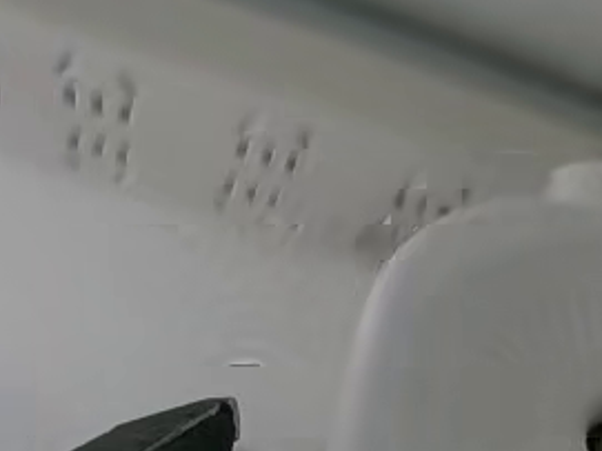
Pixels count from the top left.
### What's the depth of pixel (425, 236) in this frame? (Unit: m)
0.102m

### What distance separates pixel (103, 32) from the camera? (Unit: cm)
19.1cm

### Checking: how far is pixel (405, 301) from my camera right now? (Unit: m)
0.094m

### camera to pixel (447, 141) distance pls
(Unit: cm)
19.5cm

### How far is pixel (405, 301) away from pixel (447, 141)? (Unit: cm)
10.6cm

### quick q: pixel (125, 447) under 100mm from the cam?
Yes

